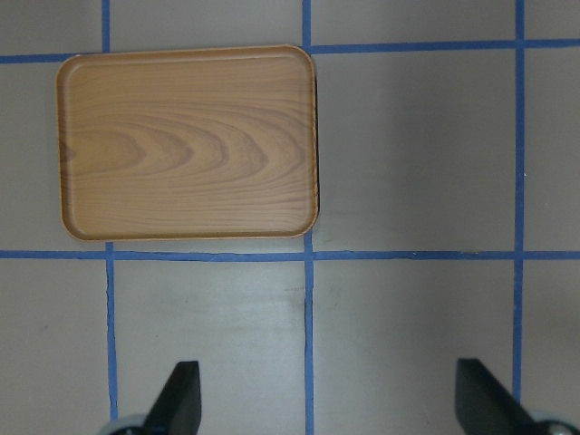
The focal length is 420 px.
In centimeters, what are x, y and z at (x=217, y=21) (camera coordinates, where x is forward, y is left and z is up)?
(49.5, 9.0, 23.1)

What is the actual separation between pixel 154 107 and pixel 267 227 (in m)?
0.20

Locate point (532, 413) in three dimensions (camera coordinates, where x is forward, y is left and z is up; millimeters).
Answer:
(490, -280, -232)

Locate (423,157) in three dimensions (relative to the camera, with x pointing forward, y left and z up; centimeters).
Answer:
(48.6, -15.0, 6.9)

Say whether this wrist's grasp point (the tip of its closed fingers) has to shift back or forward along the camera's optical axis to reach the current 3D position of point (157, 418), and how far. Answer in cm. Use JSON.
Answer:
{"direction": "back", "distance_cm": 4.8}

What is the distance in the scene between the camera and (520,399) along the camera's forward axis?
49.0 centimetres

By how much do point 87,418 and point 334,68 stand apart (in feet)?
1.72

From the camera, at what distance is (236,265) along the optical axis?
1.653 ft

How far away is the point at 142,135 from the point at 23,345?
30.5cm

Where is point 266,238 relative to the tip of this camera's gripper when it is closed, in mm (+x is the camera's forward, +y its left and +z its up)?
(339, 44, 32)

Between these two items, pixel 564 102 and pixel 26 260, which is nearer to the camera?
pixel 564 102

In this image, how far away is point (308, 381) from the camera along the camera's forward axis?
1.654 ft

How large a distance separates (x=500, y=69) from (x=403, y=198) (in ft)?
0.60

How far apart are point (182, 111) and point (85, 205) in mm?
165

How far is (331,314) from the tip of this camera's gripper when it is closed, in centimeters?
34.5

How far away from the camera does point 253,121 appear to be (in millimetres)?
494

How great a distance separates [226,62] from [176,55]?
0.06 m

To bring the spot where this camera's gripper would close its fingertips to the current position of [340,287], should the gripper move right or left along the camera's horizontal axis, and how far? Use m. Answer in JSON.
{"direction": "right", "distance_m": 0.043}

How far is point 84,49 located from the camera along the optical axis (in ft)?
1.66

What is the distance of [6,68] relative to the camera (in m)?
0.51

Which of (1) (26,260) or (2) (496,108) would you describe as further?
(1) (26,260)

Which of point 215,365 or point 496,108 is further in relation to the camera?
point 215,365

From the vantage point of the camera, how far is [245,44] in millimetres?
494

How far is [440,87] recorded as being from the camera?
48.2 centimetres

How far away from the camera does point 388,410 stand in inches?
19.68
